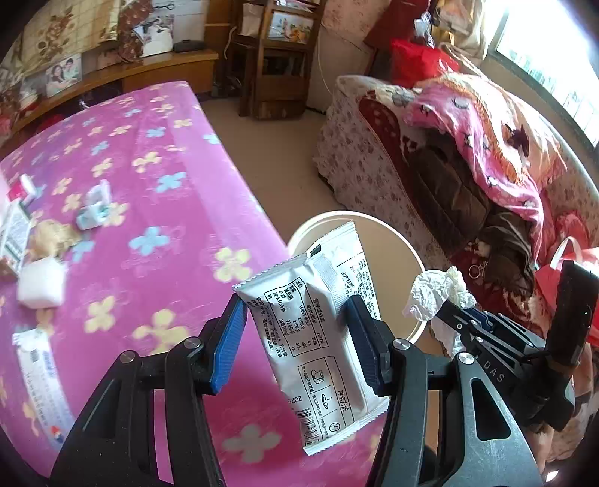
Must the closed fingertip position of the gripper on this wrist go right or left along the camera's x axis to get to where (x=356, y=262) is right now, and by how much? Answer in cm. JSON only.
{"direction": "right", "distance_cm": 3.5}

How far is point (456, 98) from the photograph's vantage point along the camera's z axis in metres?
0.399

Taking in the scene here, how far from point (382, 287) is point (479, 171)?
0.393 meters

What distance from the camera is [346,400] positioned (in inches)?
4.21

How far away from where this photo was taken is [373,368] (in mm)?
71

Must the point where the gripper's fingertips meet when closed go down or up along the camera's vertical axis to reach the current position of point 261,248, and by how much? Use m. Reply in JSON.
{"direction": "up", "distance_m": 0.031}

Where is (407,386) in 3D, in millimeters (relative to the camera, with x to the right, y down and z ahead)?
(33, 41, 53)

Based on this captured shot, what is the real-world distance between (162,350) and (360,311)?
16.0cm

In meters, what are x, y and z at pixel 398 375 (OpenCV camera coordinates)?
(0.033, 0.043, 0.062)

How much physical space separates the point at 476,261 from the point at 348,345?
1.753 ft

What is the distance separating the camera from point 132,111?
0.343 meters

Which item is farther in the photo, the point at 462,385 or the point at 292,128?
the point at 292,128

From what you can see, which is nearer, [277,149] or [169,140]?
[169,140]

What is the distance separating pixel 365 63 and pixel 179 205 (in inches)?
59.95

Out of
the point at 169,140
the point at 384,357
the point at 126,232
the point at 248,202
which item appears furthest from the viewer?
the point at 169,140

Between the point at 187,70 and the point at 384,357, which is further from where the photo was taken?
the point at 187,70

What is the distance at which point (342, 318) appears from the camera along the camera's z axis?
0.115 m

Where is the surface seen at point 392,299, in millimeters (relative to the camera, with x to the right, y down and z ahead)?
(200, 114, 443)

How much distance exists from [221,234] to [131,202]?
128 mm

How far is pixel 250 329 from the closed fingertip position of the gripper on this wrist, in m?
0.076

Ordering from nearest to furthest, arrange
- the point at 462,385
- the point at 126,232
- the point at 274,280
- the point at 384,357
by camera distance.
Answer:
the point at 462,385 < the point at 384,357 < the point at 274,280 < the point at 126,232

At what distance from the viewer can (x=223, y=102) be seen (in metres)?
1.304

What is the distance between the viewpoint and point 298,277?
0.115 meters

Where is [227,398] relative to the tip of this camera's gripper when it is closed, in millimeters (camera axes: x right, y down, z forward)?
(-54, 86, 16)

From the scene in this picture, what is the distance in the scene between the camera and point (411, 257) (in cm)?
39.4

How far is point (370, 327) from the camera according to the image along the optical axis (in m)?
0.088

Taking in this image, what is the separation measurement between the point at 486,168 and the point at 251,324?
649 millimetres
